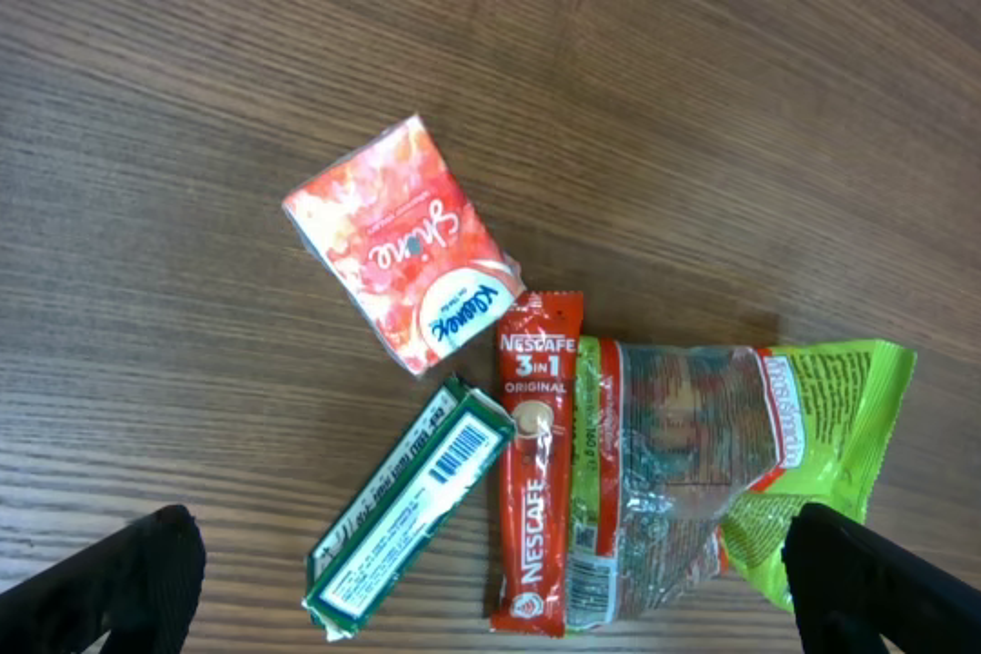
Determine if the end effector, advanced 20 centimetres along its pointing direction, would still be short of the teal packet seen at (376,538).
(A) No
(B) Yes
(A) No
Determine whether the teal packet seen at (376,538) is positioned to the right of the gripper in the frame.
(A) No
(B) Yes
(A) No
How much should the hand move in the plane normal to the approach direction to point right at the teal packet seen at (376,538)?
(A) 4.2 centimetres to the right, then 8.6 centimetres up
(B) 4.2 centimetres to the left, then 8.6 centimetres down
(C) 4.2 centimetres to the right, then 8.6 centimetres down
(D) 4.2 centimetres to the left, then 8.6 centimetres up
(B) 4.2 centimetres to the left, then 8.6 centimetres down
